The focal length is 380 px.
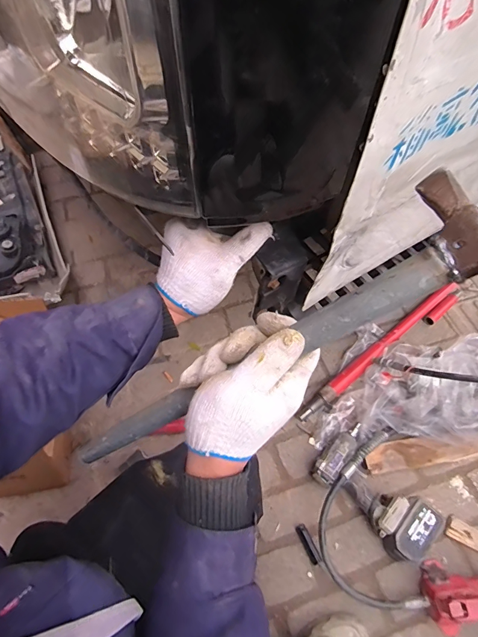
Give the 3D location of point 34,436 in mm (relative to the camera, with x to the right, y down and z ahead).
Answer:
(-192, 111, 354)

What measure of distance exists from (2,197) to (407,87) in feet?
4.42

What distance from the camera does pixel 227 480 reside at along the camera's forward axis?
309 mm

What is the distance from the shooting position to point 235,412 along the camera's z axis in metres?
0.28

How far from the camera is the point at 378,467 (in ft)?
2.76

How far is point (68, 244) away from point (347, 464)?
3.392 feet

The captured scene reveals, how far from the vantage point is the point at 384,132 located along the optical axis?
11.04 inches

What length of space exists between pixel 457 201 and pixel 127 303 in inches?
11.84

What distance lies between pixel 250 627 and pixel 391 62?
42.0 cm

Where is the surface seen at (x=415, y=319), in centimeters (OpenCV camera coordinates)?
(49.1, 0.3, 105.3)

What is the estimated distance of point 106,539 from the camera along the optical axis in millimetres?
496

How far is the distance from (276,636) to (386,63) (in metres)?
0.92

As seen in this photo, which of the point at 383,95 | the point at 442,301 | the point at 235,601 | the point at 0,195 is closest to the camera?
the point at 383,95

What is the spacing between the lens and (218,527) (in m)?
0.31

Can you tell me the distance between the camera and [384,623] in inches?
28.65

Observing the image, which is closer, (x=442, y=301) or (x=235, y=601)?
(x=235, y=601)

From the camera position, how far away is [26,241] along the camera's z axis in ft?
3.63

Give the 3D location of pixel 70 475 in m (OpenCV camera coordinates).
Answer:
(-0.371, 0.346, 0.830)

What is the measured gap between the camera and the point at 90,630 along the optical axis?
278mm

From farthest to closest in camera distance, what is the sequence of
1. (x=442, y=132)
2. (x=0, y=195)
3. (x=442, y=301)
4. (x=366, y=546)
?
1. (x=0, y=195)
2. (x=442, y=301)
3. (x=366, y=546)
4. (x=442, y=132)

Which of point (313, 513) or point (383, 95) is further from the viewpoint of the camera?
point (313, 513)

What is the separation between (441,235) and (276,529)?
0.77 m

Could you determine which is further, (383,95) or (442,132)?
(442,132)
